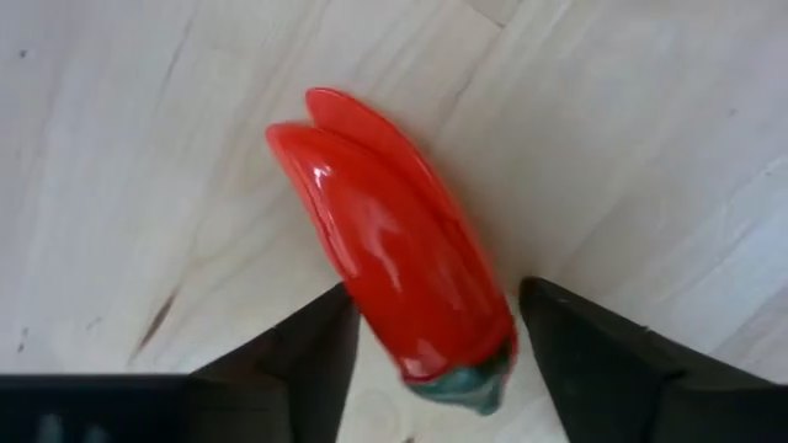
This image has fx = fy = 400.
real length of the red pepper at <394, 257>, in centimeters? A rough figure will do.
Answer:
9 cm
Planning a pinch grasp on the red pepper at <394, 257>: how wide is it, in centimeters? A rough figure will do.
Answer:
3 cm
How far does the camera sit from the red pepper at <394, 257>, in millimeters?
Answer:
83 mm
